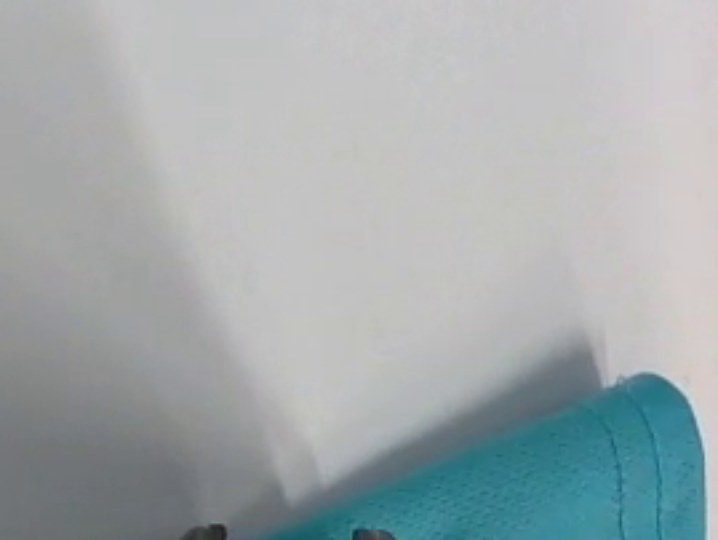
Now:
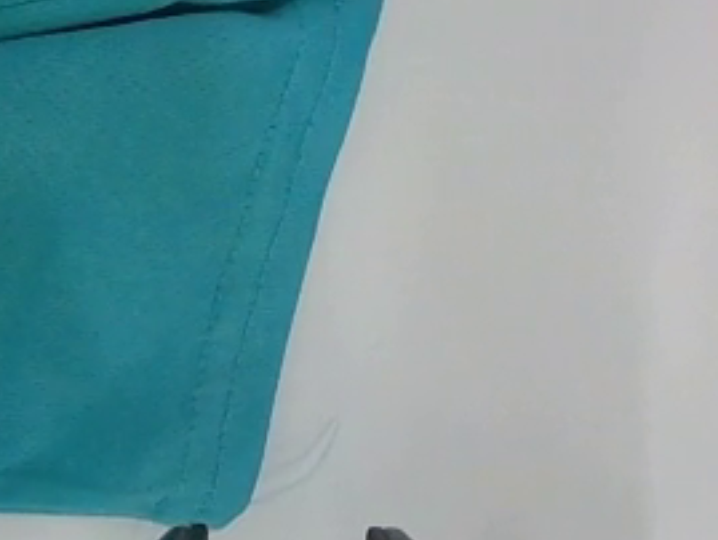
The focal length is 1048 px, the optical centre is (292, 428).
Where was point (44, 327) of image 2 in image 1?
out of view
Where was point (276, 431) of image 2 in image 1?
out of view
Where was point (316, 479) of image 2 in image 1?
out of view
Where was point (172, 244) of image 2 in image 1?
out of view
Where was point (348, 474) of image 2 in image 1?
out of view
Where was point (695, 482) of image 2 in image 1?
out of view
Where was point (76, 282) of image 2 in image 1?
out of view
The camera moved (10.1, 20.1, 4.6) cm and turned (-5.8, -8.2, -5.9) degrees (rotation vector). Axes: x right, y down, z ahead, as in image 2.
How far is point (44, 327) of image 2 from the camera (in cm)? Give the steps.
In image 1: out of view, so can't triangulate
Depth by eye ~ 20.4 cm
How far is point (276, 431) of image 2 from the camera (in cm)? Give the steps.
In image 1: out of view, so can't triangulate
Depth by eye ~ 23.8 cm
